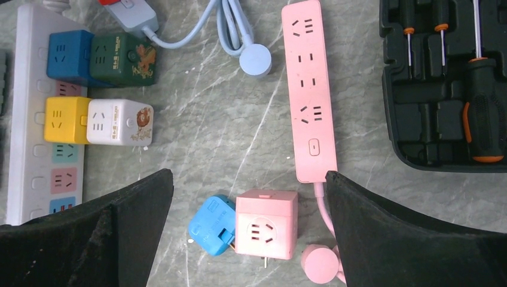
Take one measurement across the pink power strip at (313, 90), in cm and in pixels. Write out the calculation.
Physical size ≈ 4.4 cm
Opposite edges: (288, 93), (329, 89)
Size in pixels = √((329 − 288)² + (93 − 89)²) = 41 px
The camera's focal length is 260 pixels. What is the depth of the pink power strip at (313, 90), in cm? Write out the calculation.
Distance from the camera = focal length × physical size / size in pixels = 260 × 4.4 / 41 = 27.9 cm
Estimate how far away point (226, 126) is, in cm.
33.7
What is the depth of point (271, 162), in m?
0.321
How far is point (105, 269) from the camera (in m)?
0.085
